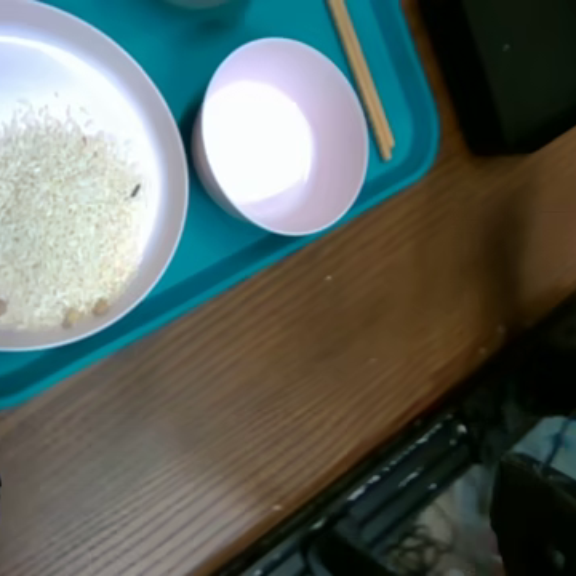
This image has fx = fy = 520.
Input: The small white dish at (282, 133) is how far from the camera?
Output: About 36.6 centimeters
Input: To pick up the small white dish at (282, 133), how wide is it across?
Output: About 11.8 centimeters
